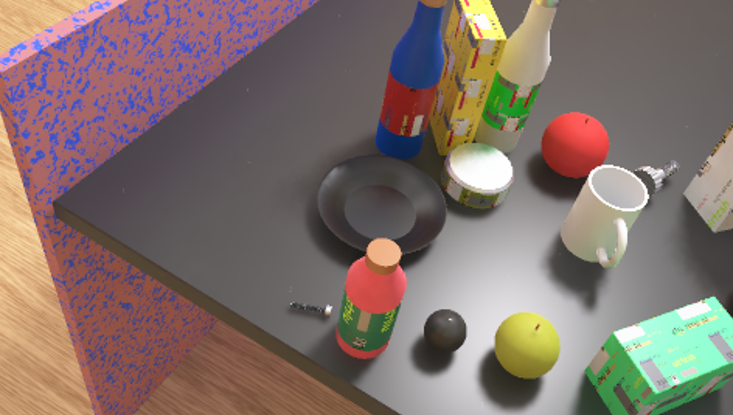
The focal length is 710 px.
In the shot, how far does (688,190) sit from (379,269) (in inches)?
20.03

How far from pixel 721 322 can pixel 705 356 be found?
0.050 m

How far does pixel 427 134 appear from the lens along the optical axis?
0.926 m

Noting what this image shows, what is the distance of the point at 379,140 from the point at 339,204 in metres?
0.116

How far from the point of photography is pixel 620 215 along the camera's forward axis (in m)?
0.759

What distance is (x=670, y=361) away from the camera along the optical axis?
65.6cm

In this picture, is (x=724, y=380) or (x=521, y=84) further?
(x=521, y=84)

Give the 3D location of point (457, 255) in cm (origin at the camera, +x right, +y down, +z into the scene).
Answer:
(10.3, 5.4, 80.2)

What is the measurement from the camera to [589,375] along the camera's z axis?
71.9 centimetres

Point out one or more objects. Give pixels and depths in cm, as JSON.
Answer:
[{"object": "bottle", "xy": [519, 72], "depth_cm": 82.1}, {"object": "box", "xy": [466, 70], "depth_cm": 79.8}, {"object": "mug", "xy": [601, 219], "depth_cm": 77.2}, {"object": "ball", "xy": [444, 331], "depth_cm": 68.9}]

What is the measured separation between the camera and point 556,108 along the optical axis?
1.000 meters

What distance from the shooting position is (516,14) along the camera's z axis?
3.752 ft

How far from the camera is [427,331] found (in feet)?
2.295

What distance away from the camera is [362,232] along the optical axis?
31.49 inches

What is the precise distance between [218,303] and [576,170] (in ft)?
1.496

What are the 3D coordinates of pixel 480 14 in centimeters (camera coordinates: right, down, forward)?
(13.0, -21.9, 79.6)
